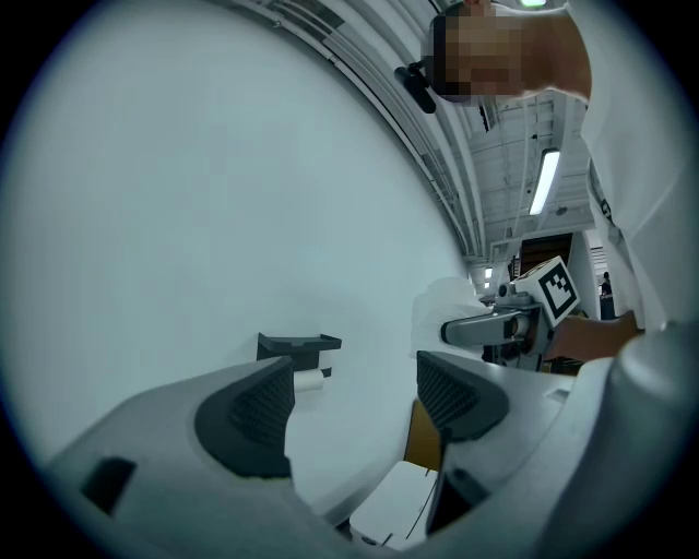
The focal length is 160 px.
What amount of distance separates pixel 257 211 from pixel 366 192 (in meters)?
0.510

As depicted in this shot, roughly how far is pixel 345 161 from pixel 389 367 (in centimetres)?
93.3

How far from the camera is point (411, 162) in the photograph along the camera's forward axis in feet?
4.414

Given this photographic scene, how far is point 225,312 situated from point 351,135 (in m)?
0.907

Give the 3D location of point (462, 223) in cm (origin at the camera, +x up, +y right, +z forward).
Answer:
(90.9, 181.5, 232.6)

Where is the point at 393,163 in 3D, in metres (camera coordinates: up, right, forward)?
(0.817, 0.298, 1.006)

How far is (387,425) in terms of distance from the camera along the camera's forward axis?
0.659 m

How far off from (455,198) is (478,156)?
0.594m

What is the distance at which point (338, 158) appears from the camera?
1.885 ft

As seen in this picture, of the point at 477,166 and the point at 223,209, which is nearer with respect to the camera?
the point at 223,209

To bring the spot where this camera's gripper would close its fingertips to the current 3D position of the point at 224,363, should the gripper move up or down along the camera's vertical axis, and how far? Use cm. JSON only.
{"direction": "down", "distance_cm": 11.6}

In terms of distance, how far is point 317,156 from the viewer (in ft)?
1.628

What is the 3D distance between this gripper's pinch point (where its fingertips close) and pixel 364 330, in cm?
49.8

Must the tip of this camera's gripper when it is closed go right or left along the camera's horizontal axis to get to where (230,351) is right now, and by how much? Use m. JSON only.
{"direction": "left", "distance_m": 0.252}

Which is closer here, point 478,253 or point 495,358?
point 495,358

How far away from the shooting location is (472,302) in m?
0.171

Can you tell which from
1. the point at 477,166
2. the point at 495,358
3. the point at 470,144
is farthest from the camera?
the point at 477,166

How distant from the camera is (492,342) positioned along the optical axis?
0.134 m

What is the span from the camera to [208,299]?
0.257 m

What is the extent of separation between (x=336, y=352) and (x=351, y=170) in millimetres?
706

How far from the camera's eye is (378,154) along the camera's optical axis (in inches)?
33.44

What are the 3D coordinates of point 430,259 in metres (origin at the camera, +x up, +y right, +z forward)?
(0.166, 0.676, 1.319)

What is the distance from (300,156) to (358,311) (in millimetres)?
557

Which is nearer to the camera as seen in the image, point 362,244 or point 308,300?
point 308,300

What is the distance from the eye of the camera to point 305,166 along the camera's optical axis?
45.6cm

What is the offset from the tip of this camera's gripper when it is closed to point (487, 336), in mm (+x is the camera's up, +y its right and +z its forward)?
(-7, 133, 27)

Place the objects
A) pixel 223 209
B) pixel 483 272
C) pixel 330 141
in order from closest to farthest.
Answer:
pixel 223 209, pixel 330 141, pixel 483 272
